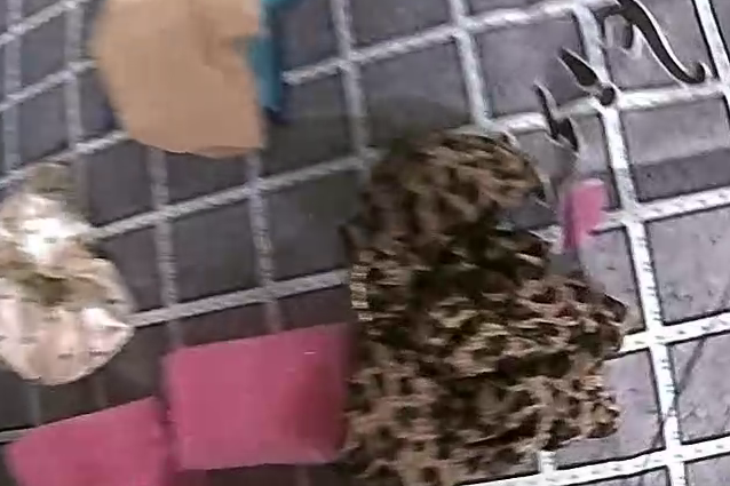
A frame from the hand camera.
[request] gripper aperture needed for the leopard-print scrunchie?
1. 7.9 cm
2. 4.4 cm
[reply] 1. 7.9 cm
